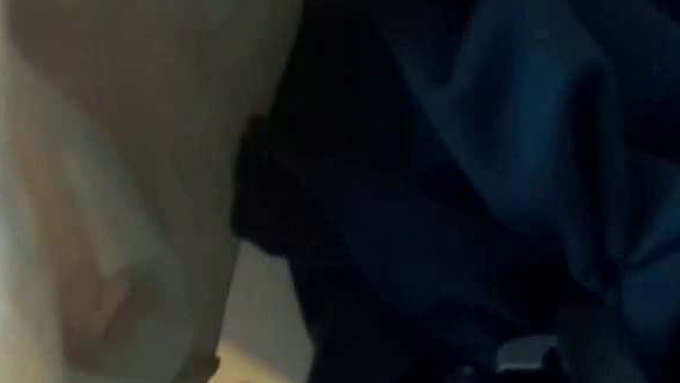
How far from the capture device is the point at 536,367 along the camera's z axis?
0.356 feet

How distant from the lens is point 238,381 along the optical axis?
243mm

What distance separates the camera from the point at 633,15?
0.141 metres

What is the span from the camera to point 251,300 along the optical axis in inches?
9.15
